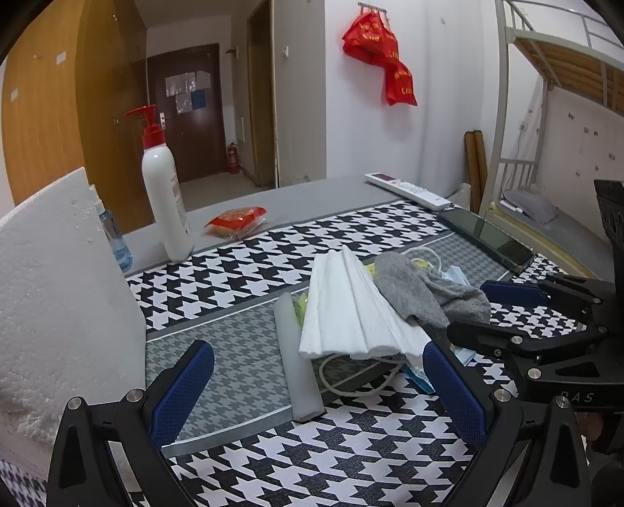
depth of the point at 351,326
A rough figure will do. Spell it out. -> fourteen centimetres
depth of the point at 505,315
A rough figure will do. Spell it out. -> twenty centimetres
depth of the point at 137,118
A rough figure will do. Spell it out. -> one hundred ninety-four centimetres
depth of the point at 253,215
A rough figure will do. Spell it out. -> thirty-four centimetres
depth of the point at 367,185
A rough figure will do. Spell it out. -> fifty centimetres
